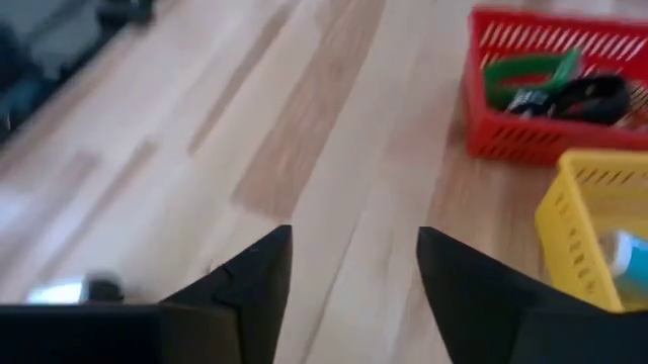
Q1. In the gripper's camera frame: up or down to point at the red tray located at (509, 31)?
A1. Up

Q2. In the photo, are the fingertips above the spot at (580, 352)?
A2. Yes

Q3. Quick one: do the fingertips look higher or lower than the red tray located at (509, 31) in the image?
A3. Lower

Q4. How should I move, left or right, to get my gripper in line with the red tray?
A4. Right

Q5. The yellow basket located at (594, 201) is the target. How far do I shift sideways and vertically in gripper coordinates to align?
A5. 16.5 cm right / 2.9 cm down

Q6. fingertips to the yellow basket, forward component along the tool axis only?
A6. 9.8 cm

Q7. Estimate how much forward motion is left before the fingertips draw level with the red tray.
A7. 18.6 cm

